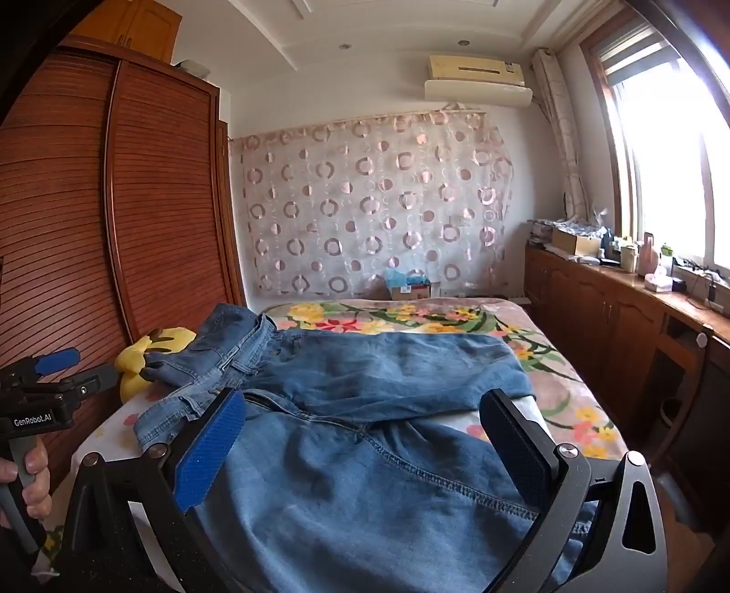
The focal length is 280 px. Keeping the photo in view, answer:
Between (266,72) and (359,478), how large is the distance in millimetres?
2716

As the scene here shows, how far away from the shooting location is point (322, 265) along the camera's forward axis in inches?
85.78

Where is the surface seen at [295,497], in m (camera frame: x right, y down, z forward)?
(-0.042, 0.112, 0.149)

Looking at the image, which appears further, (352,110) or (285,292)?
(285,292)

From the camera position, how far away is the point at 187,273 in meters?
1.187

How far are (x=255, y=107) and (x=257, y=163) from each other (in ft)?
1.672

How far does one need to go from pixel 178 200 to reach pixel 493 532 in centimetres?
147.8

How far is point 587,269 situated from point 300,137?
207.5 cm

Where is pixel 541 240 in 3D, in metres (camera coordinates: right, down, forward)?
(1.220, -0.499, 1.720)

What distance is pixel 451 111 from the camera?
1.652 m

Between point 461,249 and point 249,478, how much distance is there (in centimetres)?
203.8

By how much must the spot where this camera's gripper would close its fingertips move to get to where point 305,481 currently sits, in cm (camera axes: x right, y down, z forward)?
(-3.9, 7.1, 3.4)

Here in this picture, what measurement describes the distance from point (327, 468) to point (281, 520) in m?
0.053

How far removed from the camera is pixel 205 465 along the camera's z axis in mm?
72

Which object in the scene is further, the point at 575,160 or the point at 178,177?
the point at 575,160

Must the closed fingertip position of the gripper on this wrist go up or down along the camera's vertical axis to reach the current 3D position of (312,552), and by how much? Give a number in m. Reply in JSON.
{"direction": "down", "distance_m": 0.086}

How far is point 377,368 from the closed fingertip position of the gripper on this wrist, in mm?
162

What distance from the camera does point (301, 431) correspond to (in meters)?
0.208

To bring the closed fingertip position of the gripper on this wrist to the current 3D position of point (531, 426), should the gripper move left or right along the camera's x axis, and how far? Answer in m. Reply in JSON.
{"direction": "right", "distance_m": 0.052}

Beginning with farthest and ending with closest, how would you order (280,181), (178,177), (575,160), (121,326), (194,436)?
(280,181)
(575,160)
(178,177)
(121,326)
(194,436)

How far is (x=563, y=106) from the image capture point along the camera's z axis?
1247 mm

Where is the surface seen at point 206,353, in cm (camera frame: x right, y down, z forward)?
(-16.8, 4.3, 28.0)

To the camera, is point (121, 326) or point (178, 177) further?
point (178, 177)

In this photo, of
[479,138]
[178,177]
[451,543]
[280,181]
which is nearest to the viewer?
[451,543]

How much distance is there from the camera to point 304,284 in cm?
224.8

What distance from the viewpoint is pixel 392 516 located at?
14.2 centimetres

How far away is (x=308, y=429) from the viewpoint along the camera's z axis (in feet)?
0.692
